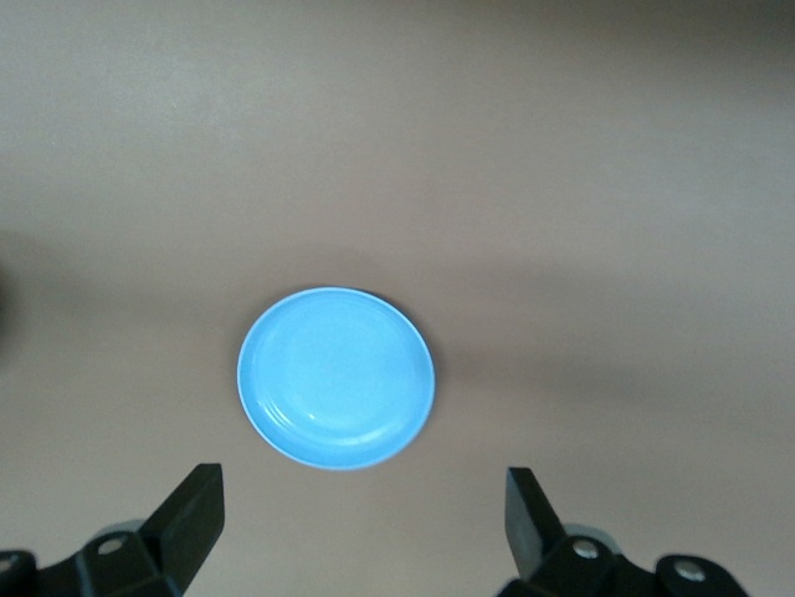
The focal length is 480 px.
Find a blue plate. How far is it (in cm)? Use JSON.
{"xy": [336, 367], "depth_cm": 49.8}
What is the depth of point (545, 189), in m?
0.460
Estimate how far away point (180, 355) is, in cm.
50.2
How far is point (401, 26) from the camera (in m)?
0.425
